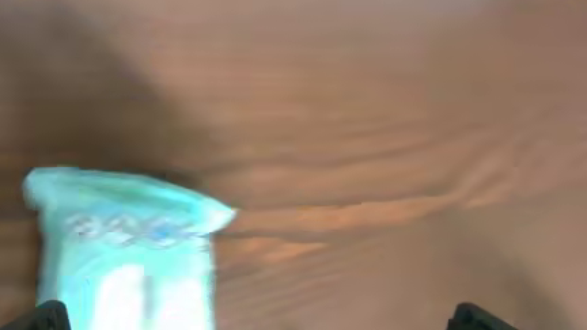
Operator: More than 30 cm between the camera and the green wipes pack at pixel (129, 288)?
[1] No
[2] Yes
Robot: 1
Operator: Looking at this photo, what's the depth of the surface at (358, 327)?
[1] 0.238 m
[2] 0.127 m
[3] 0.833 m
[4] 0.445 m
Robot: 1
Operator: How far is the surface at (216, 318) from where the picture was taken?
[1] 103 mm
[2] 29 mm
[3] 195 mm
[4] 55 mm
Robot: 3
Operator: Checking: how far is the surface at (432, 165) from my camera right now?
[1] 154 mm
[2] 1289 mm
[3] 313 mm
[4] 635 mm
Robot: 3
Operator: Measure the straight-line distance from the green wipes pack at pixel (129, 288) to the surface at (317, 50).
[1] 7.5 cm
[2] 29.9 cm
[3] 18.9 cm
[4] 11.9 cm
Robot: 3
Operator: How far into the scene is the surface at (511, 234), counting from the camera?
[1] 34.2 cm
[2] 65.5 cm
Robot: 1
